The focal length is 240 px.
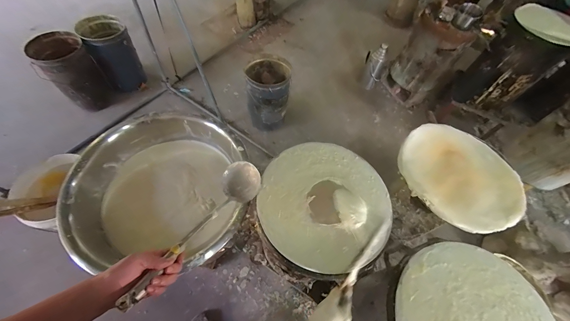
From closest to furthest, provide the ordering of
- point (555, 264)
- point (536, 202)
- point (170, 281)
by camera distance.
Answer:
point (170, 281) → point (555, 264) → point (536, 202)

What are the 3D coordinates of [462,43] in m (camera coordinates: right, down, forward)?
(1.170, -0.767, 1.603)

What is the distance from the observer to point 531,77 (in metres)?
1.552

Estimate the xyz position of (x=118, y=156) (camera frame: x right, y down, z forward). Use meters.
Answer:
(-0.609, -0.015, 0.893)

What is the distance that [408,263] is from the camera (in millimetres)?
631

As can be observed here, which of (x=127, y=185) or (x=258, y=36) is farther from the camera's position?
(x=258, y=36)

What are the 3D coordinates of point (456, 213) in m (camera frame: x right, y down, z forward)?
(0.502, 0.155, 0.713)

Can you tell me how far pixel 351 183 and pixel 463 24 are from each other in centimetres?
163.9

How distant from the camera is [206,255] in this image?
0.682m

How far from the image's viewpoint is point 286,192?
706mm

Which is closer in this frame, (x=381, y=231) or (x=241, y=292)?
(x=381, y=231)

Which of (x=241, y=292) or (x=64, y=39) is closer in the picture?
(x=241, y=292)

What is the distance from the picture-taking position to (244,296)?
1.281m

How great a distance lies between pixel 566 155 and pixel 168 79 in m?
2.655

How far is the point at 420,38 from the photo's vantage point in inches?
68.56

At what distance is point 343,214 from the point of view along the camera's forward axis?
678mm

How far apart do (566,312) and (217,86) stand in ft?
7.767

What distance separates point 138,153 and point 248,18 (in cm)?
219.6

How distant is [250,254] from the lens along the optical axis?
1.094 m

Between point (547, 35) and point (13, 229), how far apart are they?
3.088 m

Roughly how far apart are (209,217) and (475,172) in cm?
83.3

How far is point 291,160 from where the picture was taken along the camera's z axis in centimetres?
75.8

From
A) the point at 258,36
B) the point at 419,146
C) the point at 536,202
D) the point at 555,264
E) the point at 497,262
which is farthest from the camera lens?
the point at 258,36
